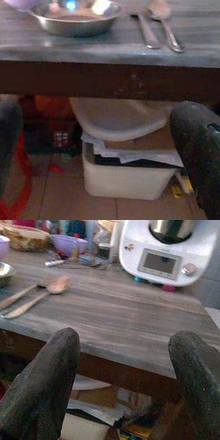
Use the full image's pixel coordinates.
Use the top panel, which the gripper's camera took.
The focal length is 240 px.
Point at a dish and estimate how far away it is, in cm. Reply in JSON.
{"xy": [74, 14], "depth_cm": 38.8}
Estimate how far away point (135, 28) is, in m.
0.361
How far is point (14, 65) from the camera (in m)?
0.305
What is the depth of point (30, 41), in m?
0.319
